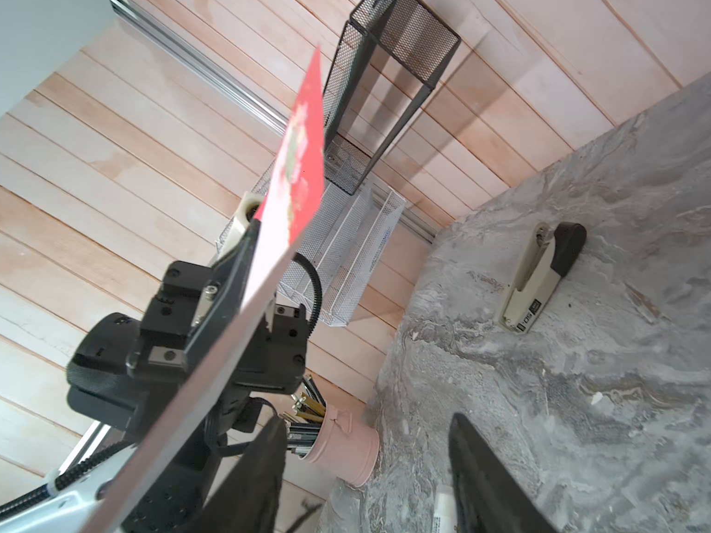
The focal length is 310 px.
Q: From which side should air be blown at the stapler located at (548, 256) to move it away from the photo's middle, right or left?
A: left
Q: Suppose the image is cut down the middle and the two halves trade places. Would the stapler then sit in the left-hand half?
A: yes
